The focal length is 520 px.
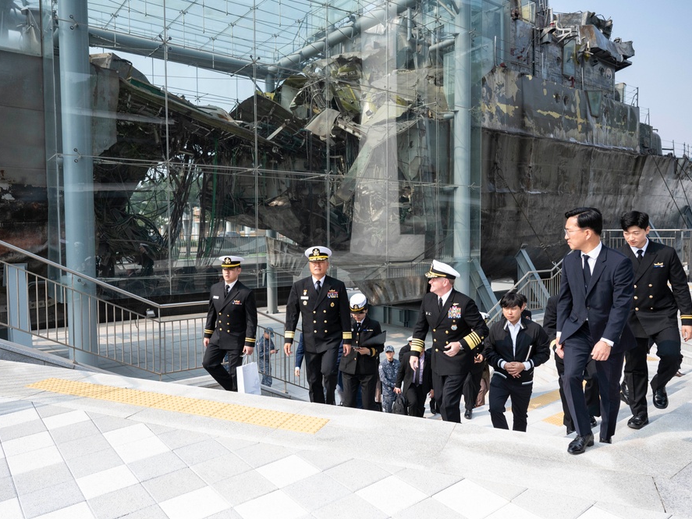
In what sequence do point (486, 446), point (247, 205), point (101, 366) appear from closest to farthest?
point (486, 446)
point (101, 366)
point (247, 205)

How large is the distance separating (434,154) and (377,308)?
572 cm

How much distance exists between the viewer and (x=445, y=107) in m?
14.9

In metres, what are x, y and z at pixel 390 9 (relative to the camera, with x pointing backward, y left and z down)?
(-13.53, -1.15, -6.47)

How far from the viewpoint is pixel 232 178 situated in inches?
429

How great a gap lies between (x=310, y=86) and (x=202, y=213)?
4104mm

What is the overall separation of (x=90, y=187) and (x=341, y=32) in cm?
720

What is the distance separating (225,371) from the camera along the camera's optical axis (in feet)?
20.6

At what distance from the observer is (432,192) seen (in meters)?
14.7

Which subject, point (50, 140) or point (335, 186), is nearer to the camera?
point (50, 140)

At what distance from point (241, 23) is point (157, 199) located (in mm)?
4567

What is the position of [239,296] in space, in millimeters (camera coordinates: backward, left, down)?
(-6031, 1248, 436)

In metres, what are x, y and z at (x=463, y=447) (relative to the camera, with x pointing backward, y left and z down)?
(-3.43, -0.77, 1.23)

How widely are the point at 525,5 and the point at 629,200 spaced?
9.26 metres

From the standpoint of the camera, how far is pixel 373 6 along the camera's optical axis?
525 inches

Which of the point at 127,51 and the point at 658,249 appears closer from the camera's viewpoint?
the point at 658,249

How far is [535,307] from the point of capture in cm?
1460

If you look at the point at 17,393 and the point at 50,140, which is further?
the point at 50,140

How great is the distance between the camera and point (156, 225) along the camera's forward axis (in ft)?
32.9

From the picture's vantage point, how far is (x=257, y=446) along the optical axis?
11.7 ft

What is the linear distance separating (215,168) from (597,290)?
8657 millimetres

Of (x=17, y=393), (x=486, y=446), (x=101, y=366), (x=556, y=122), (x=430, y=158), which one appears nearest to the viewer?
(x=486, y=446)

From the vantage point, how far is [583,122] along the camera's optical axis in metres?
19.6
